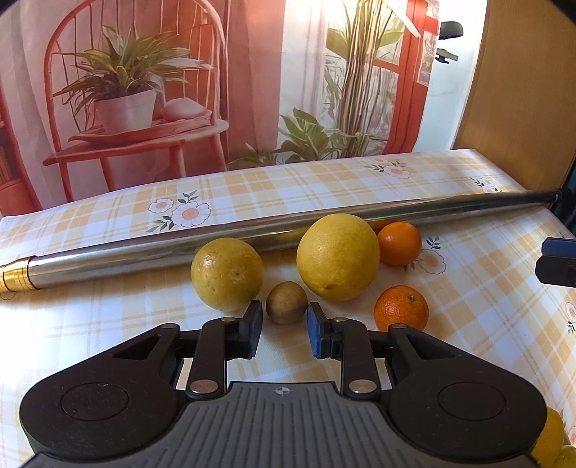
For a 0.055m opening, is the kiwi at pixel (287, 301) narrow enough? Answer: Yes.
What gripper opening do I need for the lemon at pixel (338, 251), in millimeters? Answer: I'd say 56mm.
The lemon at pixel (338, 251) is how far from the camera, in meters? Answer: It's about 0.156m away.
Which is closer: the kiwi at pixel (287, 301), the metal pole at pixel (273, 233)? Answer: The kiwi is closer.
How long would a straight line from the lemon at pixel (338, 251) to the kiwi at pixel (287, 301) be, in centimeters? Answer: The distance is about 4.2cm.
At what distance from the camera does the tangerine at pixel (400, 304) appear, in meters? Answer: It's about 0.150m away.
